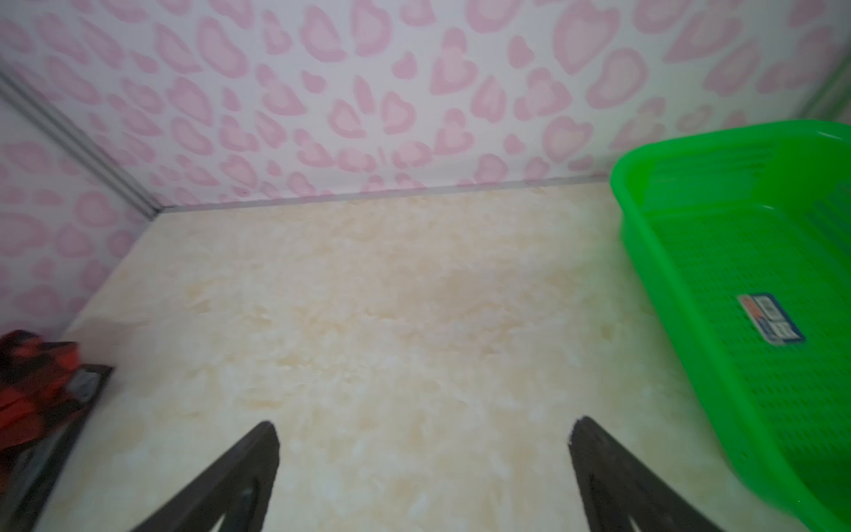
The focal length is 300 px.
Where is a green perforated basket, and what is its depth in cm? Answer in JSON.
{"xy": [734, 202], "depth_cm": 39.3}
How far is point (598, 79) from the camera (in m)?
0.40
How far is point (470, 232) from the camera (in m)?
0.47
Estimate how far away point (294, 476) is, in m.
0.33
